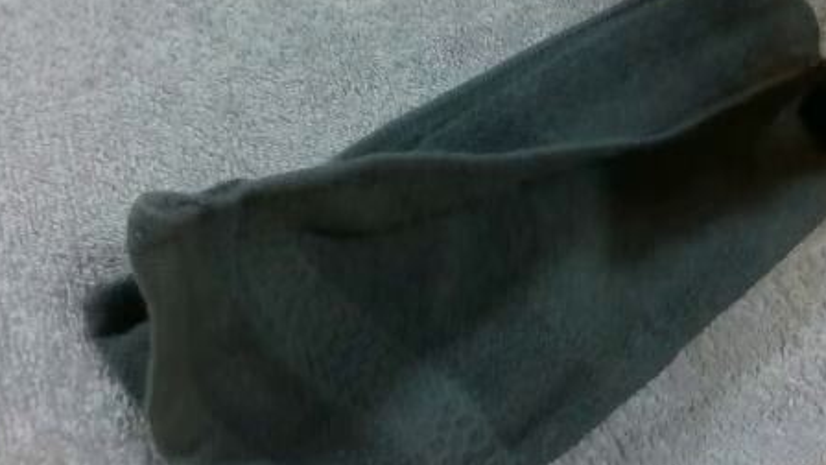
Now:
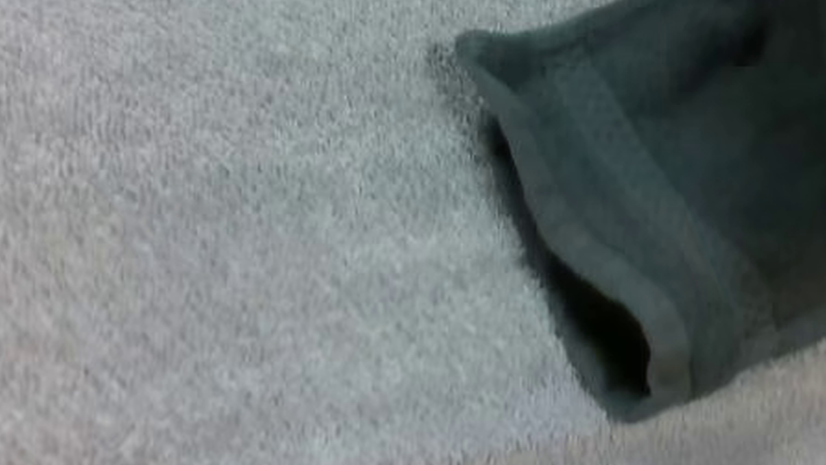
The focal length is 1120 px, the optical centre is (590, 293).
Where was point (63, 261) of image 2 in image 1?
out of view
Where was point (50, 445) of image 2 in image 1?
out of view
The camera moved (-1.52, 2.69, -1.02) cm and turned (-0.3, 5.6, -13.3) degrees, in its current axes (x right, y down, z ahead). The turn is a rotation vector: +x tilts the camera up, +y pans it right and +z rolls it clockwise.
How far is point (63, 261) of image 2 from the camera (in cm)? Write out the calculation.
In image 1: out of view, so can't triangulate
Depth ~ 30.2 cm
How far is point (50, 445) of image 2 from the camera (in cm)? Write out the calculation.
In image 1: out of view, so can't triangulate
Depth ~ 29.2 cm
